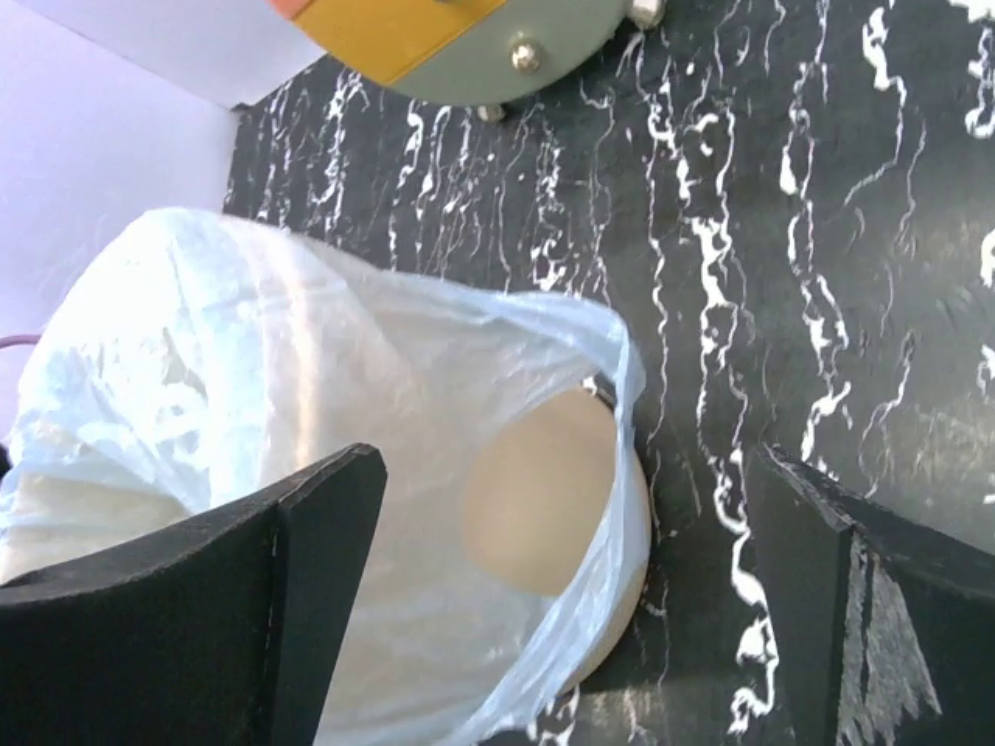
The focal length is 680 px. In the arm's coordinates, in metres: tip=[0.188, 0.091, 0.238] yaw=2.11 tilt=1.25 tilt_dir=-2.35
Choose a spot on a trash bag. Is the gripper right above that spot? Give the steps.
Trash bag: at (238, 353)
Spot straight below the gripper: (865, 524)
Error right in the picture ≈ -0.124 m
Error up in the picture ≈ 0.046 m
Picture right, in the arm's axes = (cos(yaw), sin(yaw)) = (cos(2.11), sin(2.11)) = (-0.513, 0.858)
Picture up, in the arm's axes = (-sin(yaw), cos(yaw)) = (-0.858, -0.513)
Move = error right * picture right + error up * picture up = -0.124 * (-0.513, 0.858) + 0.046 * (-0.858, -0.513) = (0.024, -0.130) m
New position = tip + move = (0.188, 0.091) + (0.024, -0.130) = (0.212, -0.039) m
Distance to move = sqrt(0.024^2 + (-0.130)^2) = 0.132 m
Lined up (within 0.02 m)? 0.132 >= 0.02, so no
